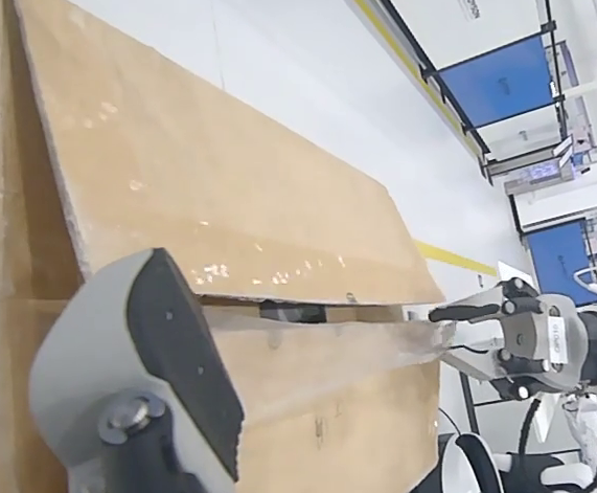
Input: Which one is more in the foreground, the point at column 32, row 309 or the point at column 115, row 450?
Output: the point at column 115, row 450
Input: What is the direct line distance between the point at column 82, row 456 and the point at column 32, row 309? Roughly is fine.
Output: 3 in
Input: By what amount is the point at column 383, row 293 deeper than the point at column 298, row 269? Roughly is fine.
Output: 3 in
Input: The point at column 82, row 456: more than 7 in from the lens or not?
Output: no
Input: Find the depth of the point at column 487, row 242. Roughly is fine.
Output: 201 in
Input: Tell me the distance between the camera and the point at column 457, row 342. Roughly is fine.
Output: 14 in
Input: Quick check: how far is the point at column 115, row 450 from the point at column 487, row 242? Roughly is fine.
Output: 213 in
